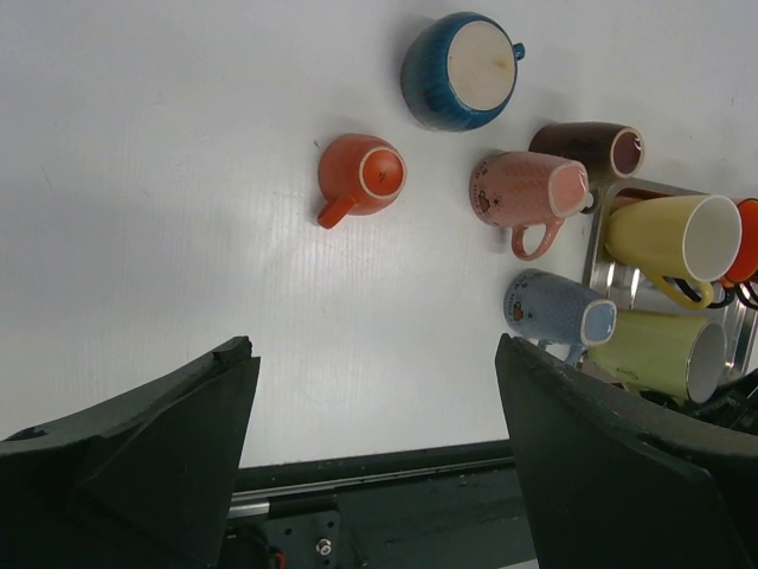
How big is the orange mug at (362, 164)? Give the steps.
Actual span ≈ 5.8 cm
Edges: (361, 214), (363, 135)
Span in pixels = √((363 − 361)² + (214 − 135)²) = 79 px
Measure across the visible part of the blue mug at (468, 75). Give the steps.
Actual span ≈ 8.7 cm
Edges: (406, 54), (513, 90)
Span in pixels = √((513 − 406)² + (90 − 54)²) = 113 px
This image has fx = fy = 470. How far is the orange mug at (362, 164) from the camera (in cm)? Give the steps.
Distance from the camera = focal length × actual span / span in pixels = 470 × 5.8 / 79 = 34.5 cm
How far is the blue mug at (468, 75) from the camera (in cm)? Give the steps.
Distance from the camera = focal length × actual span / span in pixels = 470 × 8.7 / 113 = 36.2 cm
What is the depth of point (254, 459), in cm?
39.2
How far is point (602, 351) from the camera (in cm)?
50.9
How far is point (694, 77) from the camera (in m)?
0.52
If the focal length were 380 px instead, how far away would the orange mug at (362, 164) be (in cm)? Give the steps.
Distance from the camera = focal length × actual span / span in pixels = 380 × 5.8 / 79 = 27.9 cm
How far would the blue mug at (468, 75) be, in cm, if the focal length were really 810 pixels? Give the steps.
Distance from the camera = focal length × actual span / span in pixels = 810 × 8.7 / 113 = 62.4 cm
